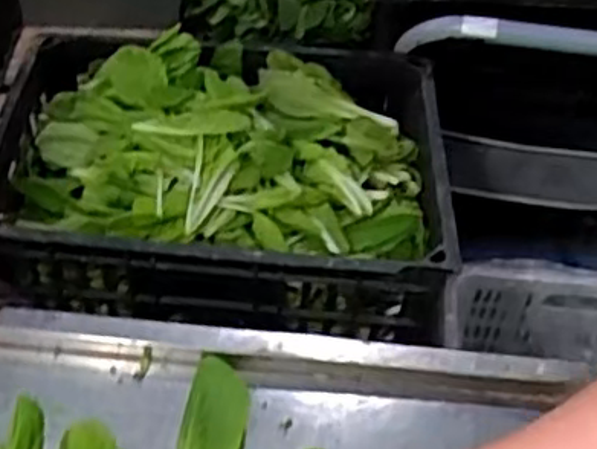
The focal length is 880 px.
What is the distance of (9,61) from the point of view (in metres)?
1.781

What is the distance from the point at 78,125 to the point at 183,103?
0.117m

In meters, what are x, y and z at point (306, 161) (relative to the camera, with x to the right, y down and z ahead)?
(0.007, -0.064, 0.890)

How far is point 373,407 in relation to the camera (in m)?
0.597

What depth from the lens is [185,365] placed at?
608 millimetres

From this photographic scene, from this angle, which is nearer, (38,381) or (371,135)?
(38,381)

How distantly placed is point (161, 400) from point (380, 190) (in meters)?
0.397

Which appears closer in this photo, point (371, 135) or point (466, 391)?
point (466, 391)

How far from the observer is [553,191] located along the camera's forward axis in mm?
1243

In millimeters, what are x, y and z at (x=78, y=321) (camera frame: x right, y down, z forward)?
(-152, 67, 606)

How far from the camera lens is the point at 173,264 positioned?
2.719 feet

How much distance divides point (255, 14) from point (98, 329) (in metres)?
0.914

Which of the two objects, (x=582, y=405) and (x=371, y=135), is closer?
(x=582, y=405)

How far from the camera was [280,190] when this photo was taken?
854mm

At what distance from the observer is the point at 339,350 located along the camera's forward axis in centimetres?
60.6

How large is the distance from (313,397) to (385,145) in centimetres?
42.3

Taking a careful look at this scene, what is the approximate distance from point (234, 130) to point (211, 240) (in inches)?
4.48

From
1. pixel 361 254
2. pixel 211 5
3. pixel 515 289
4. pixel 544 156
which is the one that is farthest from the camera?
pixel 211 5

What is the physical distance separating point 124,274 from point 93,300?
53 mm

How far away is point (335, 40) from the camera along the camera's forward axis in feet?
4.767

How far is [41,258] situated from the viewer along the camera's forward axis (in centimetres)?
85.1

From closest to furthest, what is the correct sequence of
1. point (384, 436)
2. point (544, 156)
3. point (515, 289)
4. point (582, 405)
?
1. point (582, 405)
2. point (384, 436)
3. point (544, 156)
4. point (515, 289)

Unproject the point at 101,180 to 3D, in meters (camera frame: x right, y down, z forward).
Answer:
(-0.200, -0.044, 0.884)
